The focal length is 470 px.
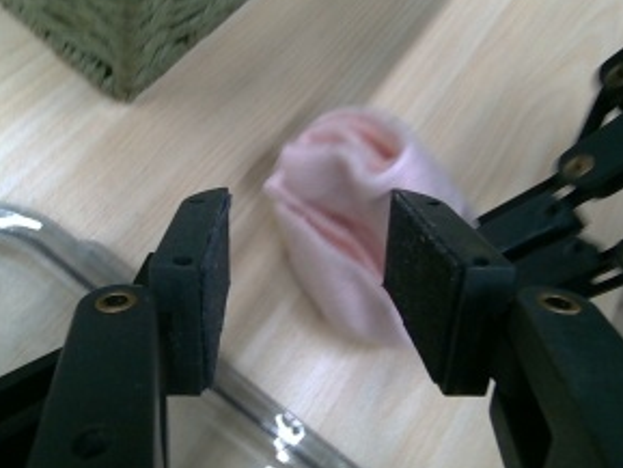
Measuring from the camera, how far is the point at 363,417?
148mm

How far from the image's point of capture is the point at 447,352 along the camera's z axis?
3.06 inches

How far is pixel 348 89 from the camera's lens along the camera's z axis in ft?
0.598

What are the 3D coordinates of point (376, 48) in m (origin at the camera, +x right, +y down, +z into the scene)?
(0.026, -0.076, 0.193)

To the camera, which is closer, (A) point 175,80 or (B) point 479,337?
(B) point 479,337

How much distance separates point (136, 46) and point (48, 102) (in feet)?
0.126

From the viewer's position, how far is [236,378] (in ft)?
0.446

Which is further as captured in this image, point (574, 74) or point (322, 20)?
point (574, 74)

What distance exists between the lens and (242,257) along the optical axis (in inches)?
5.85

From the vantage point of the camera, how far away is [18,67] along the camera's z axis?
140 millimetres

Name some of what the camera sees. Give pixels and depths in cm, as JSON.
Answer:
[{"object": "pink sock", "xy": [350, 223], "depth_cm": 13.6}]

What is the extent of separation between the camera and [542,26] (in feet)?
0.768

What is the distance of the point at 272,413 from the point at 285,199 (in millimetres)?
63

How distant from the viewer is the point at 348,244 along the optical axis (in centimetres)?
13.7

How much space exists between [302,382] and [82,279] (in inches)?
2.84

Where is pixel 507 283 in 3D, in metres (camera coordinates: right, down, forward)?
(0.029, 0.007, 0.072)

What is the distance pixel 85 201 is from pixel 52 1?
57 mm

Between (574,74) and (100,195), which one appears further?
(574,74)
